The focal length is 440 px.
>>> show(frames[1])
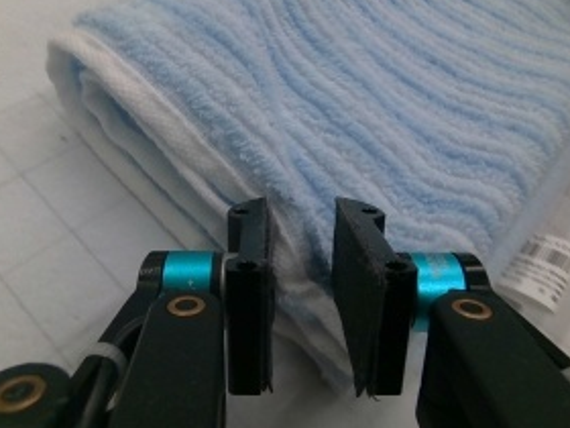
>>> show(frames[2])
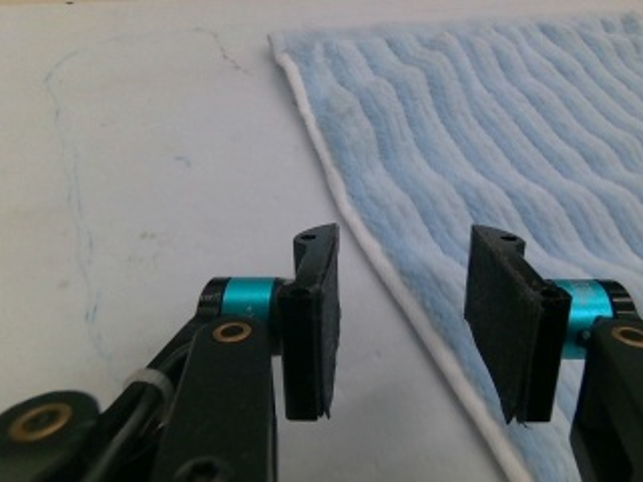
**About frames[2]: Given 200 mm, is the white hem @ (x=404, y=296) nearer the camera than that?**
yes

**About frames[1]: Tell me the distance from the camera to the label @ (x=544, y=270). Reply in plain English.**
The distance from the camera to the label @ (x=544, y=270) is 118 mm.

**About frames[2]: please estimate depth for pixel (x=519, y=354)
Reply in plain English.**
The image puts pixel (x=519, y=354) at a depth of 75 mm.

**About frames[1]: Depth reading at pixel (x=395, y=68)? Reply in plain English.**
From where the picture was taken, pixel (x=395, y=68) is about 164 mm away.

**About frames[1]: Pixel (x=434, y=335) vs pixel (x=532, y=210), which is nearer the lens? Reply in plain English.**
Of pixel (x=434, y=335) and pixel (x=532, y=210), the one in front from the camera's view is pixel (x=434, y=335).

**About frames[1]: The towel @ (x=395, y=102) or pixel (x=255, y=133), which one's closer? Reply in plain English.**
Of the towel @ (x=395, y=102) and pixel (x=255, y=133), the one nearer the lens is pixel (x=255, y=133).

